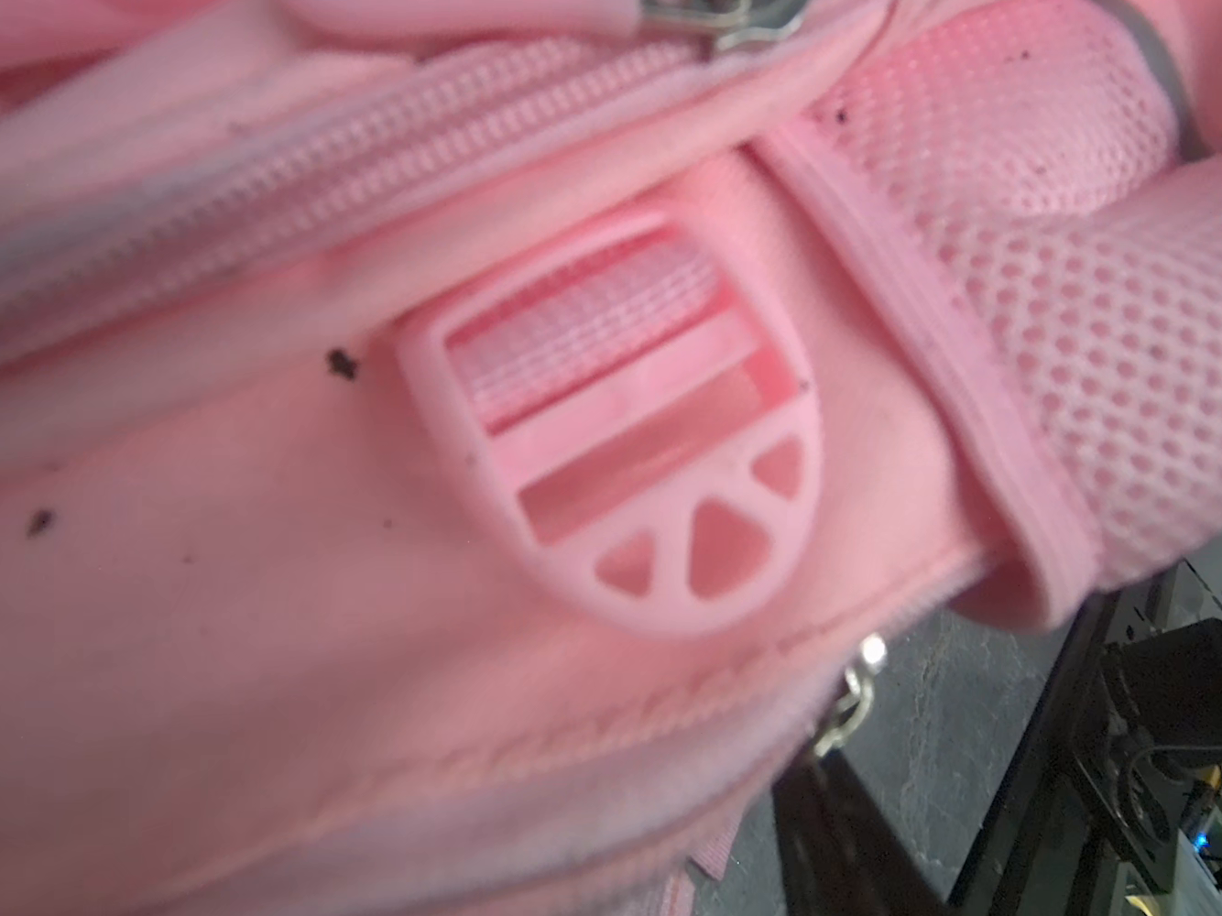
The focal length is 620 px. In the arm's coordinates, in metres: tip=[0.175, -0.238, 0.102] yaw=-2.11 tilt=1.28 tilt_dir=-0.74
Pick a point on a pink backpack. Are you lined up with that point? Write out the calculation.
Pink backpack: pixel (464, 311)
Going straight down, the gripper lands at: (666, 723)
Offset right in the picture ≈ -0.052 m
Offset up in the picture ≈ 0.015 m
Picture right, in the arm's axes = (cos(yaw), sin(yaw)) = (cos(-2.11), sin(-2.11)) = (-0.513, -0.858)
Picture up, in the arm's axes = (-sin(yaw), cos(yaw)) = (0.858, -0.513)
Move = offset right * picture right + offset up * picture up = -0.052 * (-0.513, -0.858) + 0.015 * (0.858, -0.513) = (0.040, 0.037) m
Goal = tip + move = (0.175, -0.238) + (0.040, 0.037) = (0.215, -0.201) m
Distance to move = sqrt(0.040^2 + 0.037^2) = 0.054 m
Lined up (within 0.02 m)? 0.054 >= 0.02, so no
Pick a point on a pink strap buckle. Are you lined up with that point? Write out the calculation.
Pink strap buckle: pixel (611, 373)
Going straight down, the gripper lands at: (666, 723)
Offset right in the picture ≈ -0.039 m
Offset up in the picture ≈ 0.012 m
Picture right, in the arm's axes = (cos(yaw), sin(yaw)) = (cos(-2.11), sin(-2.11)) = (-0.513, -0.858)
Picture up, in the arm's axes = (-sin(yaw), cos(yaw)) = (0.858, -0.513)
Move = offset right * picture right + offset up * picture up = -0.039 * (-0.513, -0.858) + 0.012 * (0.858, -0.513) = (0.030, 0.027) m
Goal = tip + move = (0.175, -0.238) + (0.030, 0.027) = (0.205, -0.211) m
Distance to move = sqrt(0.030^2 + 0.027^2) = 0.040 m
Lined up (within 0.02 m)? 0.040 >= 0.02, so no
